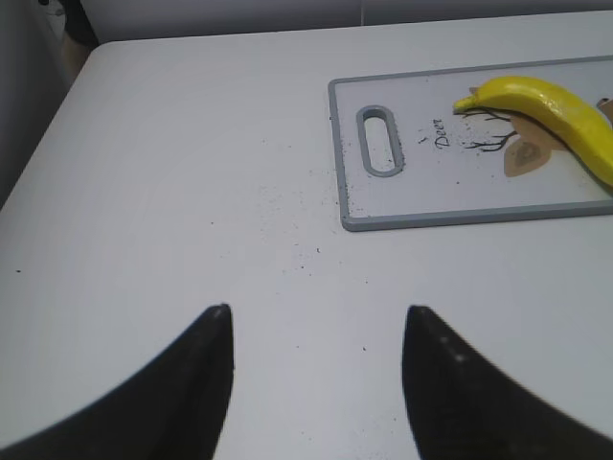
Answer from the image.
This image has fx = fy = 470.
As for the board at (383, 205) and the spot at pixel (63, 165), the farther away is the spot at pixel (63, 165).
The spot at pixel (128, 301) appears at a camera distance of 39 centimetres.
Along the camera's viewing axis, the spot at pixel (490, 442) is 7 centimetres out.
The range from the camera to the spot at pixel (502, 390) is 8 centimetres.
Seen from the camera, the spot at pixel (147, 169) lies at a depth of 49 centimetres.
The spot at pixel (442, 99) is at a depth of 52 centimetres.
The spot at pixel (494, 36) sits 60 centimetres from the camera.
